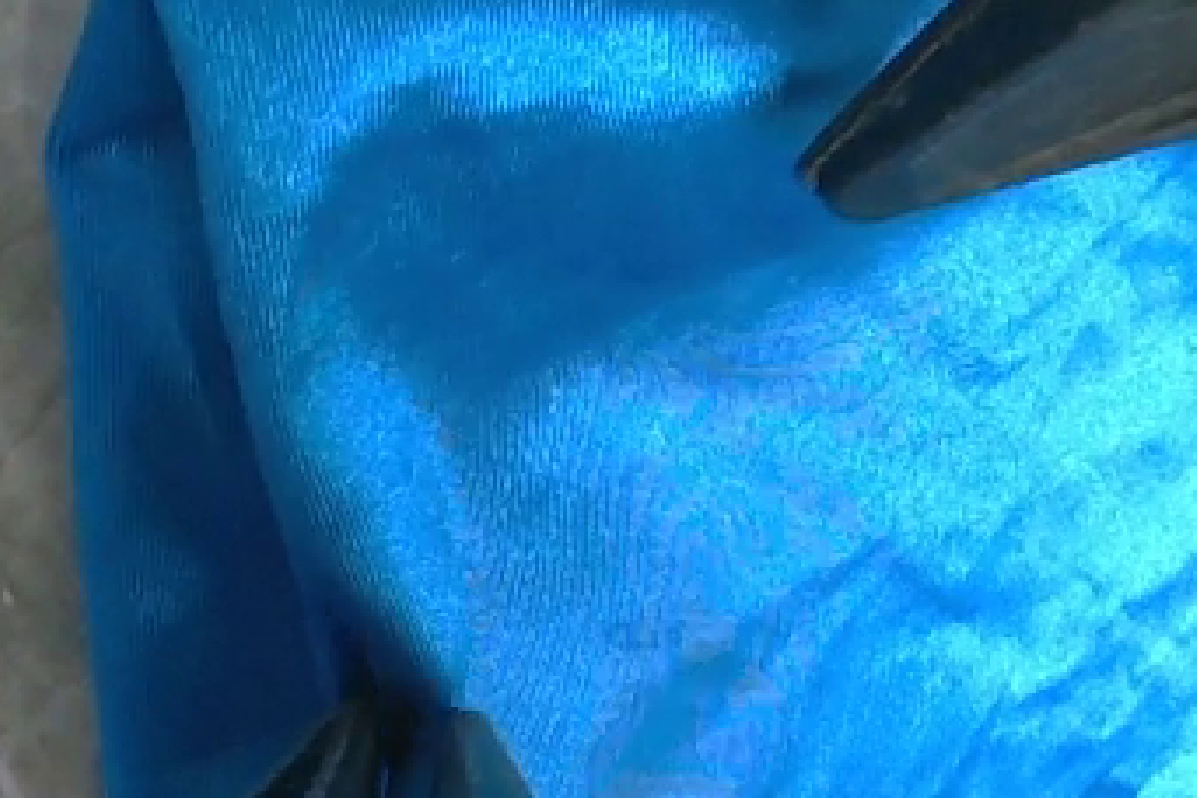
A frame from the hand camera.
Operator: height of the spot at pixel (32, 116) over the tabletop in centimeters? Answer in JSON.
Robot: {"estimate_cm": 0.0}
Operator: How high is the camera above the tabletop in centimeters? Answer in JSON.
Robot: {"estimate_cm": 12.0}
